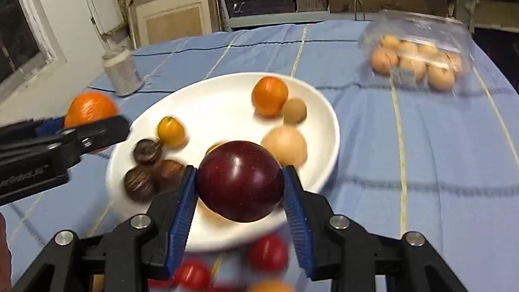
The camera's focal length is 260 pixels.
- How wide is the orange-yellow fruit at x=269, y=94 where the fingers would close on it?
- 4.1 cm
- distance the orange-yellow fruit at x=269, y=94 and the white oval plate at x=215, y=109
- 9.2 cm
- Tell me which of the white oval plate at x=215, y=109 and the orange-yellow fruit at x=269, y=94 is more distant from the lens.
- The white oval plate
